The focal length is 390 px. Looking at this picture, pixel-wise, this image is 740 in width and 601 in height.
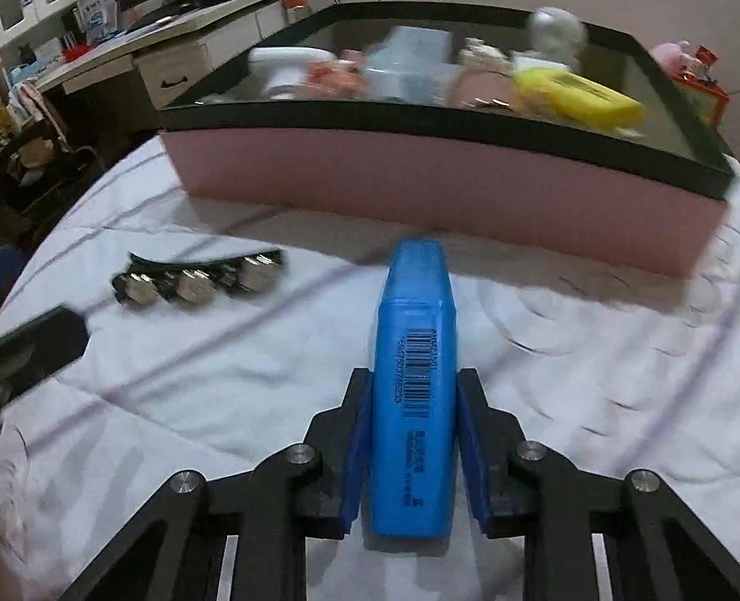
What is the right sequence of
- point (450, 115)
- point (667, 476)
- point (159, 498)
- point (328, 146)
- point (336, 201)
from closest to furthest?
1. point (159, 498)
2. point (667, 476)
3. point (450, 115)
4. point (328, 146)
5. point (336, 201)

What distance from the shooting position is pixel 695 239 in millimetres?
114

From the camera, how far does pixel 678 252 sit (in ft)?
0.403

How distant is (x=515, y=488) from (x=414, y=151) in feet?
0.393

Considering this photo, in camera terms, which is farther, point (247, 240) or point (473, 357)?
point (247, 240)

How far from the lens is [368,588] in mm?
86

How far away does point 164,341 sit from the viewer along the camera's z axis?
146mm

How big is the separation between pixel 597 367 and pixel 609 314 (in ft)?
0.083

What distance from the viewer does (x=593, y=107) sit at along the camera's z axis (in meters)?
0.114

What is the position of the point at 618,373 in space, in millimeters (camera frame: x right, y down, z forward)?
(85, 27, 113)

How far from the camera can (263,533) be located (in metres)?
0.057

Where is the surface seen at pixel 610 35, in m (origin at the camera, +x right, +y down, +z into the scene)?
(0.194, -0.222, 0.218)

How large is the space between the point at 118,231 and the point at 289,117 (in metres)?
0.135

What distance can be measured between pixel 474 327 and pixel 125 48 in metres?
1.271

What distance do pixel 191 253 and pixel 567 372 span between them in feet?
0.566

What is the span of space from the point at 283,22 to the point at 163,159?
111.6 centimetres

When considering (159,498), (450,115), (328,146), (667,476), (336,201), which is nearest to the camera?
(159,498)

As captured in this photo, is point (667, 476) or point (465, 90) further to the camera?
point (465, 90)

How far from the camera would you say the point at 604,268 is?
0.461 feet

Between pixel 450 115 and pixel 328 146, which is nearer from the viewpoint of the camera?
pixel 450 115

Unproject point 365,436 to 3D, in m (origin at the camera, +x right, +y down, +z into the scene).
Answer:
(-0.002, 0.036, 0.098)

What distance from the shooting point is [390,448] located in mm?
98

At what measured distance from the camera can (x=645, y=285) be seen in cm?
13.2
